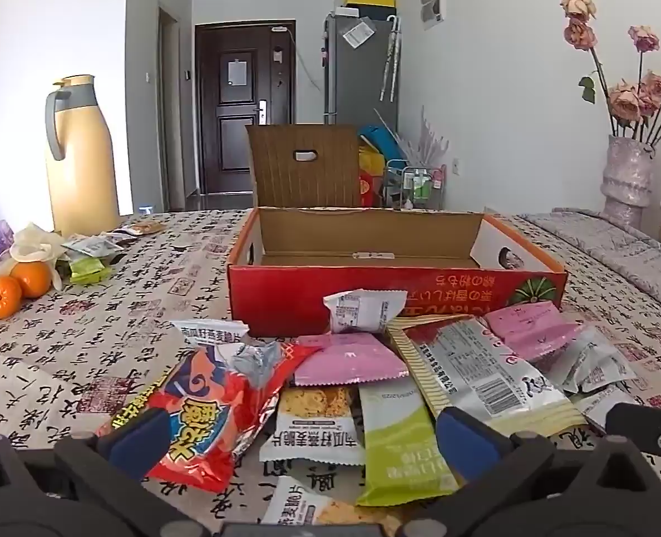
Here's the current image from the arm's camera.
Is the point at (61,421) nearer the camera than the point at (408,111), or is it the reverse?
point at (61,421)
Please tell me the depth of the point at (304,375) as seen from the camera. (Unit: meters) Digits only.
0.26
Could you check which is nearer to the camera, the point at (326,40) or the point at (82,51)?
point at (82,51)
